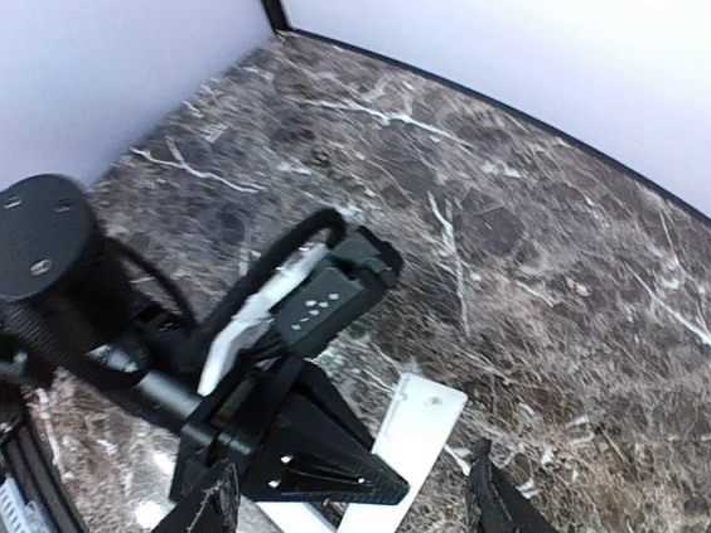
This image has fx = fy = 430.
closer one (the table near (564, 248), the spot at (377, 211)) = table near (564, 248)
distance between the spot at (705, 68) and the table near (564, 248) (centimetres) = 24.5
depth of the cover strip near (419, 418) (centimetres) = 18.7
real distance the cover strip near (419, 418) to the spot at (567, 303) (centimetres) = 26.4
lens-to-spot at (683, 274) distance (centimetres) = 36.6
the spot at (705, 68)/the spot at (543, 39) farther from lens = spot at (543, 39)
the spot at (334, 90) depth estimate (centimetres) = 59.3
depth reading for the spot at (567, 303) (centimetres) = 38.2
